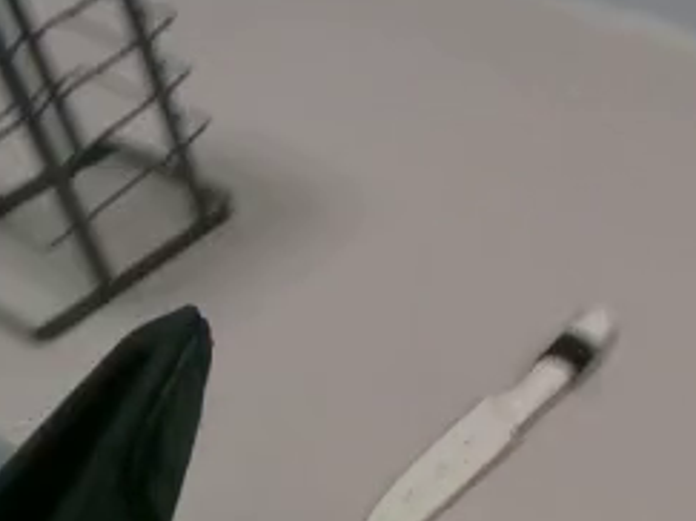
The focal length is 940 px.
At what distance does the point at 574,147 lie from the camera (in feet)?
1.905

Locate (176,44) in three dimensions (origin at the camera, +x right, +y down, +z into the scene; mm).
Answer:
(-119, -153, 719)

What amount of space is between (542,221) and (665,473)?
0.179 metres

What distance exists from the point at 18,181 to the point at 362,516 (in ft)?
1.098

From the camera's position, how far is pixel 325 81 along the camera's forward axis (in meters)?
0.666

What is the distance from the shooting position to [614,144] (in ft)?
1.897

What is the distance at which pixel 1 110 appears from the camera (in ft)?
2.246

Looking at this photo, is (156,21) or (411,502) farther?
(156,21)

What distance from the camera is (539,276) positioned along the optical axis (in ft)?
1.665

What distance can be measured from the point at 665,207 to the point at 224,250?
25.8 cm

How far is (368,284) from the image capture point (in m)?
0.520

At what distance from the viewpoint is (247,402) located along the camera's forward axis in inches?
18.71

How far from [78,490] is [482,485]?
35.3 cm

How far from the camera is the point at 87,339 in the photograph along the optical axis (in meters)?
0.522

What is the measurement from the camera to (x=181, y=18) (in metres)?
0.743

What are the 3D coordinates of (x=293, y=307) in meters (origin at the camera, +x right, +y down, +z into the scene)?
(-0.028, 0.027, 0.516)

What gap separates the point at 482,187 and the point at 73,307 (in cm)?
24.0

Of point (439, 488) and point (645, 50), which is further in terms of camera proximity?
point (645, 50)

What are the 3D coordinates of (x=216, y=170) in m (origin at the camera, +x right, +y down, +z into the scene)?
(-0.079, -0.054, 0.609)

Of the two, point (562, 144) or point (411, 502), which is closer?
point (411, 502)

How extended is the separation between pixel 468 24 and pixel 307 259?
0.255m
